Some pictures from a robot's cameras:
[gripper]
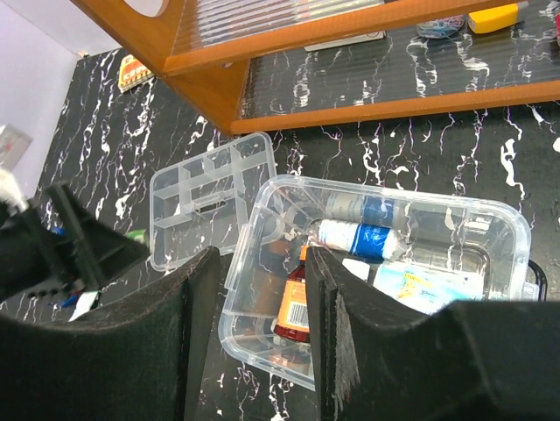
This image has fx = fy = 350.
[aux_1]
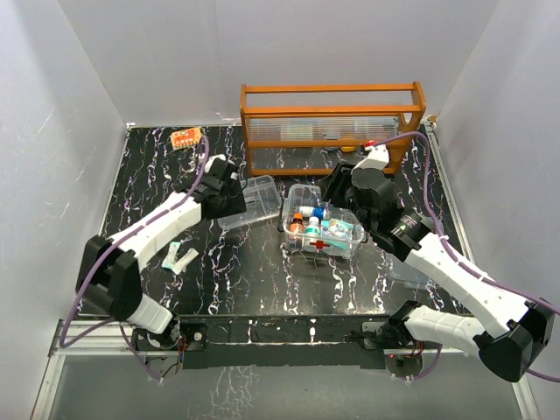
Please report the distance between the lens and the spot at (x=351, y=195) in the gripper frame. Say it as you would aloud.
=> thirty centimetres
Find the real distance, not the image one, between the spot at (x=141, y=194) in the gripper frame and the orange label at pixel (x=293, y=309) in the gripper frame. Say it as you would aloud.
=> thirty-four centimetres
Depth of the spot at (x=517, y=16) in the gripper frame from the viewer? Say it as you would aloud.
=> thirty-eight centimetres
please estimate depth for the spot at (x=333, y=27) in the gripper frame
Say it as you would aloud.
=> twenty-nine centimetres
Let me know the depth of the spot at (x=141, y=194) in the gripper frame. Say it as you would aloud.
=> fifty-six centimetres
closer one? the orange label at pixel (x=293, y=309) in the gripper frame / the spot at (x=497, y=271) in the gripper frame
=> the spot at (x=497, y=271) in the gripper frame
